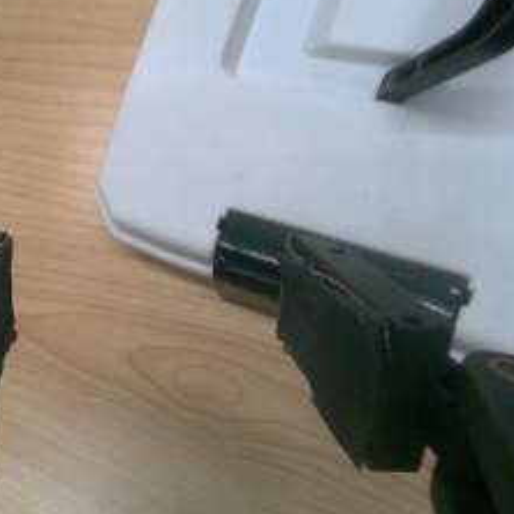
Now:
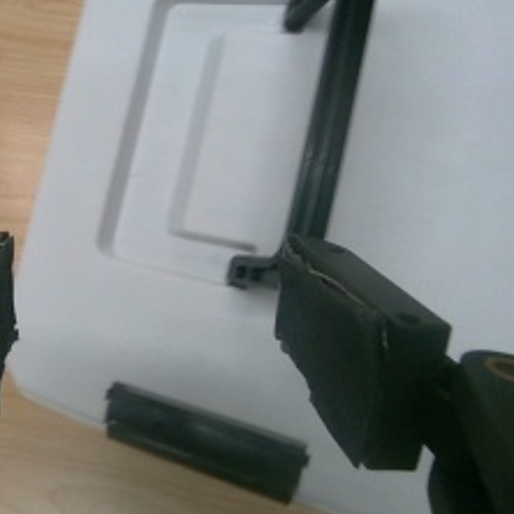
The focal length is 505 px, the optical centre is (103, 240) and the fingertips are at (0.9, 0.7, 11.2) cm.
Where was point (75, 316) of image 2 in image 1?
[188, 140]
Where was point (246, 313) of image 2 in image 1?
[401, 130]
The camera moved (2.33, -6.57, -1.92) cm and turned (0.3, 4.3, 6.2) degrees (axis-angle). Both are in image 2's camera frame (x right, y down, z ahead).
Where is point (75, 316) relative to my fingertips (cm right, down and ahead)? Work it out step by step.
In image 1: (188, 140)
Lens distortion: small
With the camera's turn undone = (188, 140) rotated by (-0.3, -4.3, -6.2) degrees = (138, 137)
Shift in y = 137 - 316 = -179 px
Pixels from centre = 137 - 240 = -103 px
Depth = (focal length * move down - pixels from centre * move ahead) / shift = (505 * (-6.57) - (-103) * (-1.92)) / (-179) = (-3317.85 - 197.76) / (-179) = -3515.61 / (-179) = 19.6 cm
Right of the camera = (x - centre x) * depth / focal length = (75 - 103) * 19.6 / 505 = -1.1 cm
Down from the camera = (y - centre y) * depth / focal length = (316 - 240) * 19.6 / 505 = 2.9 cm
From the fingertips = (right, down, depth) - fingertips = (-1.1, 2.9, 19.6) - (0.9, 0.7, 11.2) = (-2.0, 2.2, 8.4) cm
Would closing now pinch that exact spot? no
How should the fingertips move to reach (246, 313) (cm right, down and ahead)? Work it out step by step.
In image 1: (401, 130)
Lens distortion: small
With the camera's turn undone = (401, 130) rotated by (-0.3, -4.3, -6.2) degrees = (339, 109)
Shift in y = 109 - 313 = -204 px
Pixels from centre = 109 - 240 = -131 px
Depth = (focal length * move down - pixels from centre * move ahead) / shift = (505 * (-6.57) - (-131) * (-1.92)) / (-204) = (-3317.85 - 251.52) / (-204) = -3569.37 / (-204) = 17.5 cm
Right of the camera = (x - centre x) * depth / focal length = (246 - 103) * 17.5 / 505 = 5.0 cm
Down from the camera = (y - centre y) * depth / focal length = (313 - 240) * 17.5 / 505 = 2.5 cm
From the fingertips = (right, down, depth) - fingertips = (5.0, 2.5, 17.5) - (0.9, 0.7, 11.2) = (4.1, 1.8, 6.3) cm
Would closing now pinch that exact spot? no
